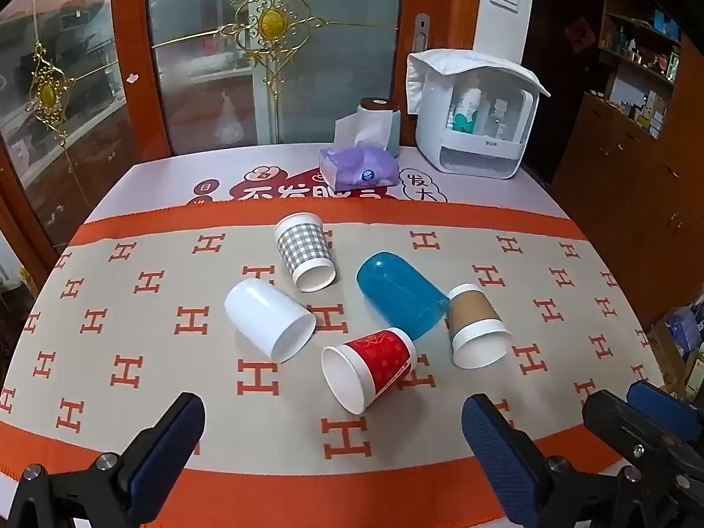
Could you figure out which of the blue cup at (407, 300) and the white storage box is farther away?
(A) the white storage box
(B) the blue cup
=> A
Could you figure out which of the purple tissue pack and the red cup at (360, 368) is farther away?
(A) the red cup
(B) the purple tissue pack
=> B
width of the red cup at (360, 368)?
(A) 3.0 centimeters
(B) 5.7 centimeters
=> B
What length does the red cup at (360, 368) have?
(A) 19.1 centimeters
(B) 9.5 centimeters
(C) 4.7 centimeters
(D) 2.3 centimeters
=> B
